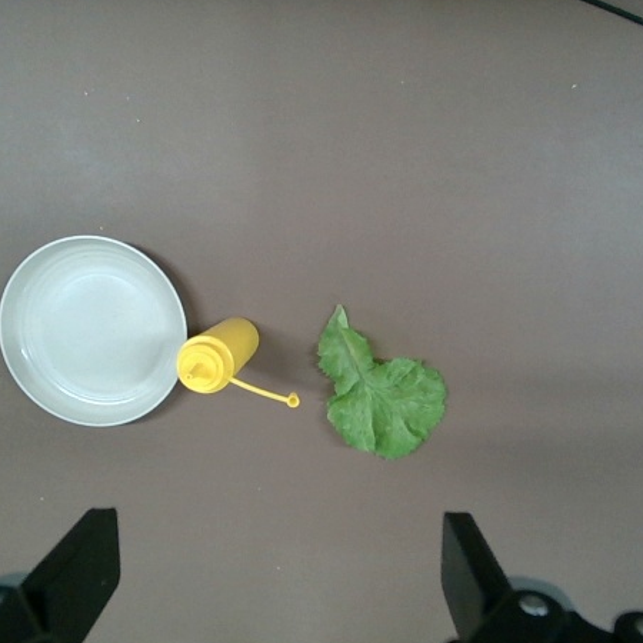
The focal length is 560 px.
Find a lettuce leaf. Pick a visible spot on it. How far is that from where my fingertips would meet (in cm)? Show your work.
Where the fingertips would meet: pixel (285, 525), depth ≈ 16.4 cm
Lettuce leaf: pixel (382, 392), depth ≈ 57.0 cm
Ahead = object depth - fingertip depth = 57.0 - 16.4 = 40.6 cm
Right of the fingertips ≈ 7.3 cm
Down from the fingertips ≈ 1.1 cm
Distance = √(ahead² + right² + down²) = √(40.6² + 7.3² + 1.1²) = 41.3 cm
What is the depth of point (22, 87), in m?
0.556
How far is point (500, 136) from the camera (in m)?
0.543
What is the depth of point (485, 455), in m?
0.592
